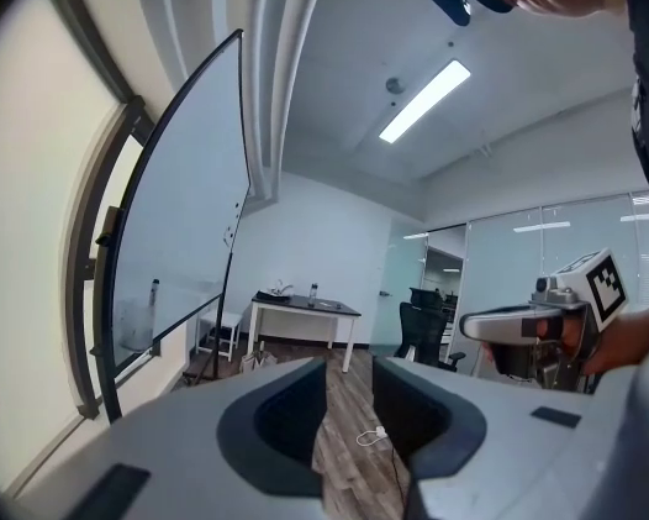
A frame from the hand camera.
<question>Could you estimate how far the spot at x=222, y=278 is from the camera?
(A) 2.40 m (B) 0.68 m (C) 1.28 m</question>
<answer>C</answer>
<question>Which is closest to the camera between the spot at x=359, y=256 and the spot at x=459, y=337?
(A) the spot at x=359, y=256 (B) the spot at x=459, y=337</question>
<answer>B</answer>
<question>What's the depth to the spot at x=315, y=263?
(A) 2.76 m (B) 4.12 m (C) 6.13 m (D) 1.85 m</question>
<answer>A</answer>
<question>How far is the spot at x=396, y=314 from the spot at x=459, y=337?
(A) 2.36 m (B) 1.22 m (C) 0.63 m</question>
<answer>B</answer>
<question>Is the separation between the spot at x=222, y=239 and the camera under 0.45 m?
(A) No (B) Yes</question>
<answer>A</answer>
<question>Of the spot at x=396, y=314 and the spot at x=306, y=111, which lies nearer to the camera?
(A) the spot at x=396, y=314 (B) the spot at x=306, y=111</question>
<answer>B</answer>
